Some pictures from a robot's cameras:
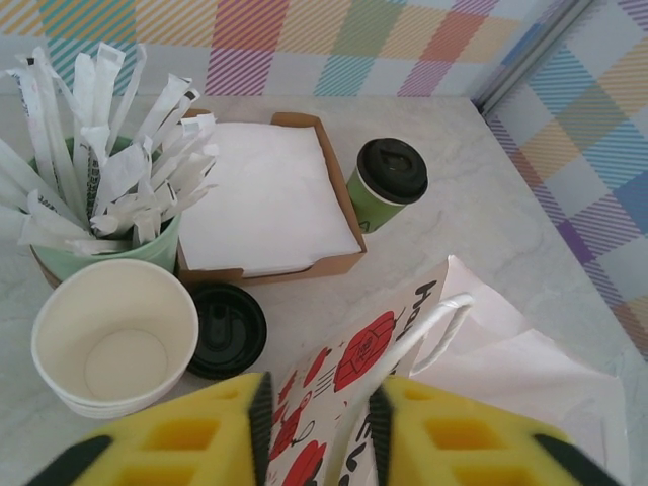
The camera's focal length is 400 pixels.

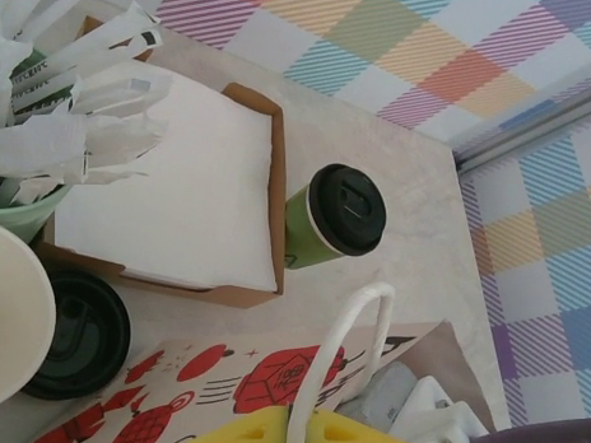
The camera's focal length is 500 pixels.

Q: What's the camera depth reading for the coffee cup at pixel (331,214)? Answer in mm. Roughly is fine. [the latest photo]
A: 438 millimeters.
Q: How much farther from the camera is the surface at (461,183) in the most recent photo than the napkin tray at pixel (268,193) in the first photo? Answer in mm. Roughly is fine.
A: 448 millimeters.
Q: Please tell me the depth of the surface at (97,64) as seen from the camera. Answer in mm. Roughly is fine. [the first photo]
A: 252 millimeters.
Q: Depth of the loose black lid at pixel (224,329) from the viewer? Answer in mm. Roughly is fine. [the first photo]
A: 393 millimeters.
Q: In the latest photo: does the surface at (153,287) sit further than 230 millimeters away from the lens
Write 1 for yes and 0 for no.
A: 1
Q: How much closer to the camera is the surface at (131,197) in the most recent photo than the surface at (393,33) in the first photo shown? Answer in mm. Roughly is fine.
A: 190 millimeters.
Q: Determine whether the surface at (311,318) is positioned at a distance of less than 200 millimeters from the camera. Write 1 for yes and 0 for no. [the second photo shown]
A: 0
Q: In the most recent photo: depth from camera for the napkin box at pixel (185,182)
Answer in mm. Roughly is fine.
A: 445 millimeters.
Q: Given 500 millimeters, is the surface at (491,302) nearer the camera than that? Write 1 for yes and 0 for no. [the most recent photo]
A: 0
